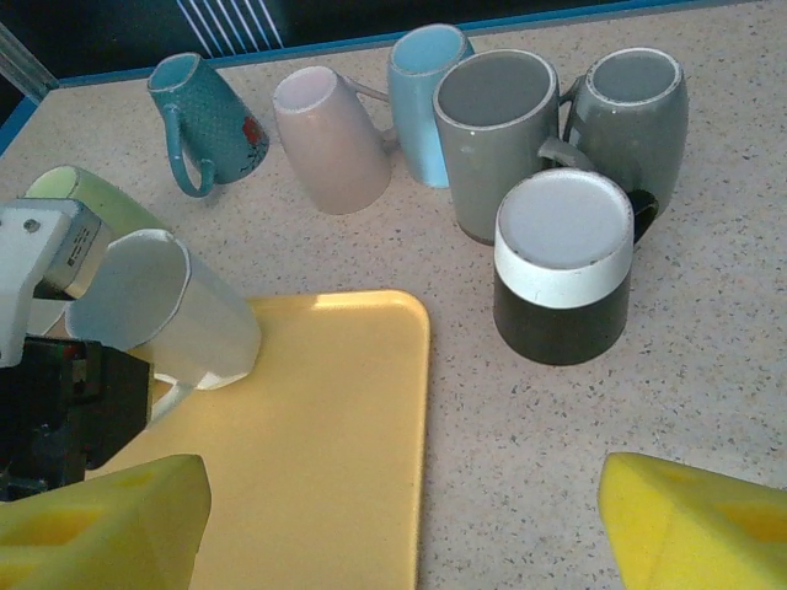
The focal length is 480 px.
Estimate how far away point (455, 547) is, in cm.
27.9
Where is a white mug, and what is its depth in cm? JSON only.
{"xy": [154, 304], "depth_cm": 31.2}
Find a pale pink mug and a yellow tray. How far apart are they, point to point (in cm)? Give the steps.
Pale pink mug: pixel (332, 141), depth ≈ 37.0 cm
Yellow tray: pixel (310, 445), depth ≈ 33.1 cm
Difference across the image ≈ 22.2 cm
Depth difference = 37.0 - 33.1 = 3.9 cm
Distance = √(difference across the image² + depth difference²) = √(22.2² + 3.9²) = 22.5 cm
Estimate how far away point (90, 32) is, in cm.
65.9
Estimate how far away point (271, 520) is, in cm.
31.3
